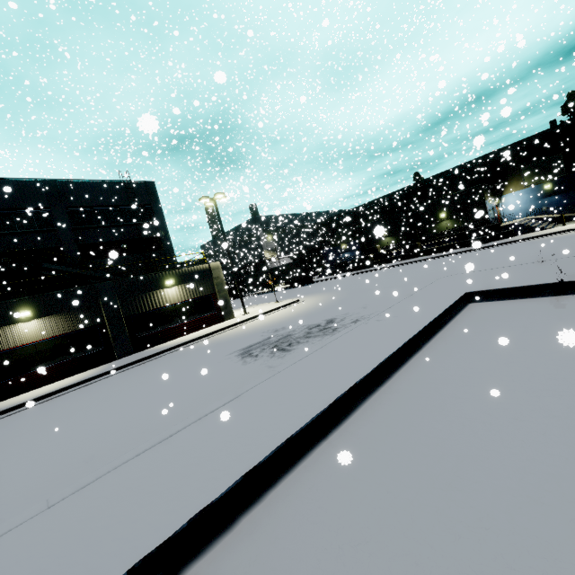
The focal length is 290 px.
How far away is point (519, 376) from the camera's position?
5.48 metres

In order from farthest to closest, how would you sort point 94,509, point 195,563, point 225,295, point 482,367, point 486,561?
point 225,295
point 482,367
point 94,509
point 195,563
point 486,561

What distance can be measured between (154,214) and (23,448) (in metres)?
24.7

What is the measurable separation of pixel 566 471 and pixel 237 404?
5.41 m

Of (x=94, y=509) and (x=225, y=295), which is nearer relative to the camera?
(x=94, y=509)

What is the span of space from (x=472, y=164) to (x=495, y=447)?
45003 mm

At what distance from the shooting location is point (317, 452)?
4.84 metres

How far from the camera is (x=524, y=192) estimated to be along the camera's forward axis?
36.2m

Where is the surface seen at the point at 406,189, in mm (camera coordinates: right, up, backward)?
(18723, 15473, -45219)

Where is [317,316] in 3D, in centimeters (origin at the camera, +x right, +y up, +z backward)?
(168, -163, -1605)

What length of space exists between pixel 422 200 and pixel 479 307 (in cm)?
3947

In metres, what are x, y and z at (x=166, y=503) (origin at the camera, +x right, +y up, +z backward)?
(-1.63, -2.91, -3.88)

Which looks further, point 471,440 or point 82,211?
point 82,211

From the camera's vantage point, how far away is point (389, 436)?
476 cm

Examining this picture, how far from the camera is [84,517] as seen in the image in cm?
404

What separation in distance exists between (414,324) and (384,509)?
20.6ft

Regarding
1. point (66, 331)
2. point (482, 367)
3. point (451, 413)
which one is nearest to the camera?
point (451, 413)

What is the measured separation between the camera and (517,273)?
40.3 feet

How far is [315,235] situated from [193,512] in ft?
225

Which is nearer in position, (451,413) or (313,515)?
(313,515)

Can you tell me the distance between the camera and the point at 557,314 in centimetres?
802

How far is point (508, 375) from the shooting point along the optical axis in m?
5.66

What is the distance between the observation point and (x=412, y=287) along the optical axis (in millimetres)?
17422
